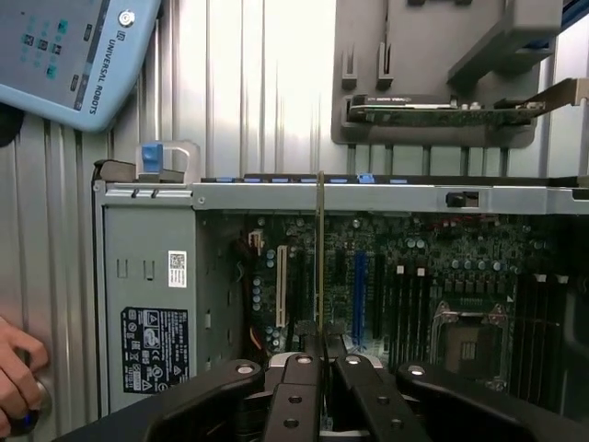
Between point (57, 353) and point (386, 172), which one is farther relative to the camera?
point (57, 353)

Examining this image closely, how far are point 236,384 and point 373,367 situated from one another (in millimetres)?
40

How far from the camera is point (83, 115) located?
382 mm

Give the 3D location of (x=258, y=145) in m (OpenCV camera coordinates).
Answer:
(-0.039, -0.089, 0.401)

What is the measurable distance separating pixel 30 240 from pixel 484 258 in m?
0.52

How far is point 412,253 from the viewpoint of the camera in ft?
1.23

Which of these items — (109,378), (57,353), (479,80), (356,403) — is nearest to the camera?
(356,403)

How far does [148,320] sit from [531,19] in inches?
12.91

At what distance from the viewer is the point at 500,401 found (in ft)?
0.27

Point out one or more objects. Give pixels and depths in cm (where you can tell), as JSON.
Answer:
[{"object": "teach pendant", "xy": [64, 46], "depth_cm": 38.2}, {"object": "processor socket", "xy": [465, 341], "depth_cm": 37.4}, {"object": "ram", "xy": [319, 258]}]

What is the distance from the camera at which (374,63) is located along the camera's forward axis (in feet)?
1.23

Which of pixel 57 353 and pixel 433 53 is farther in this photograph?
pixel 57 353

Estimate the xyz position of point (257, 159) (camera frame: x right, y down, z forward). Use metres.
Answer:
(-0.040, -0.073, 0.402)

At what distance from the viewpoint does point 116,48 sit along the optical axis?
371 millimetres

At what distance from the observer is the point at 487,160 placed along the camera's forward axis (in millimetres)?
379

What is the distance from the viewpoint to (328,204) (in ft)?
0.76

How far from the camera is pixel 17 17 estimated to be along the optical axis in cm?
38.6

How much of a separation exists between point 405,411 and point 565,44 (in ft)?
1.45
